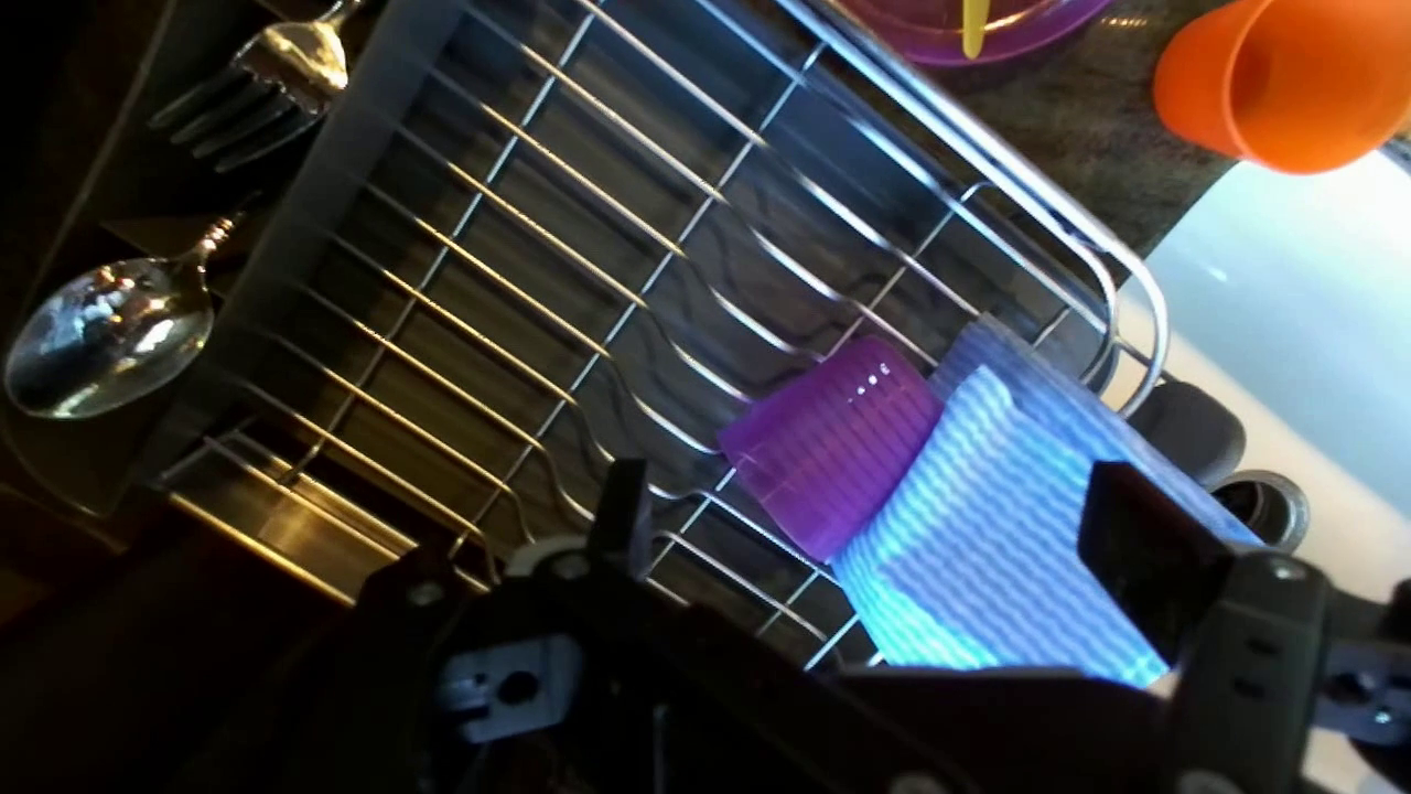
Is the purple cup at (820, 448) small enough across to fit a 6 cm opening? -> No
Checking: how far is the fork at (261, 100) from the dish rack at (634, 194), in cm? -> Roughly 16.2 cm
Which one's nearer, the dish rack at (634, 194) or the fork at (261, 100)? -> The fork
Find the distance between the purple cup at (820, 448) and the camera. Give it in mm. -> Roughly 337 mm
